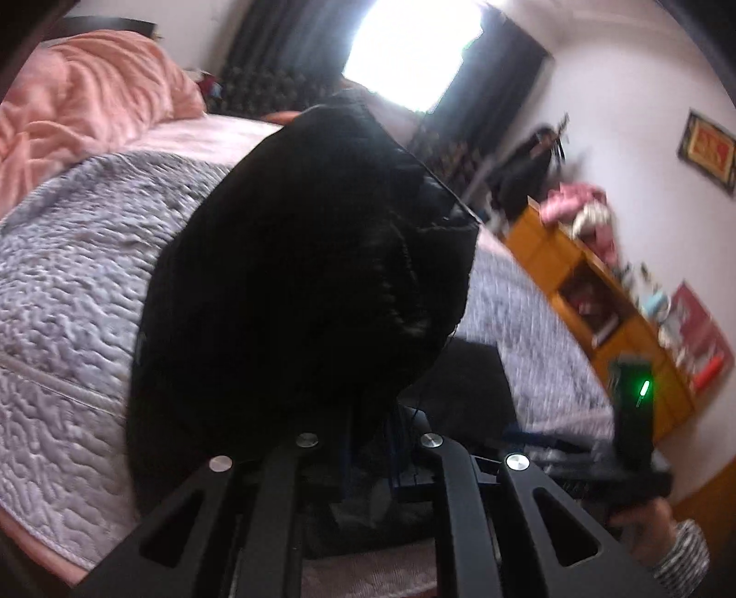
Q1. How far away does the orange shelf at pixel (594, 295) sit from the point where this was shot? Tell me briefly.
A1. 5.2 feet or so.

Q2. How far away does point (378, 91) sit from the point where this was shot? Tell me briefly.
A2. 7.8 feet or so.

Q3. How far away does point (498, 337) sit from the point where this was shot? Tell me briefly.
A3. 1.5 feet or so.

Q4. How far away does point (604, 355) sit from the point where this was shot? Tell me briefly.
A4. 4.2 feet or so.

